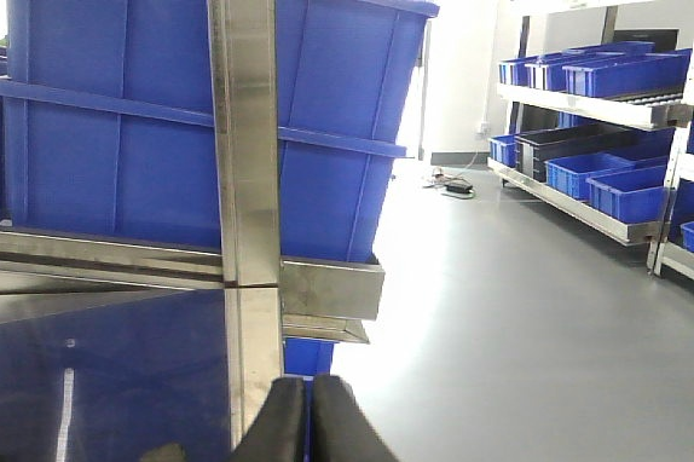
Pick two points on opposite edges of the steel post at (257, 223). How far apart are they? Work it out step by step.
Actual size ~ 6.2 cm
Edges: (221, 224), (279, 223)
Apparent size = sqrt((279 - 221)**2 + (224 - 223)**2) = 58 px
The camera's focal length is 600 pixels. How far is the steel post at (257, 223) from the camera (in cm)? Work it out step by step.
Depth = focal length * actual size / apparent size = 600 * 6.2 / 58 = 64.1 cm
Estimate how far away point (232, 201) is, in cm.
63.0
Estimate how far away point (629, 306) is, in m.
2.62
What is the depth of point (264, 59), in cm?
57.9
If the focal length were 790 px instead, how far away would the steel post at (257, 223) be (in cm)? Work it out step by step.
Depth = focal length * actual size / apparent size = 790 * 6.2 / 58 = 84.4 cm
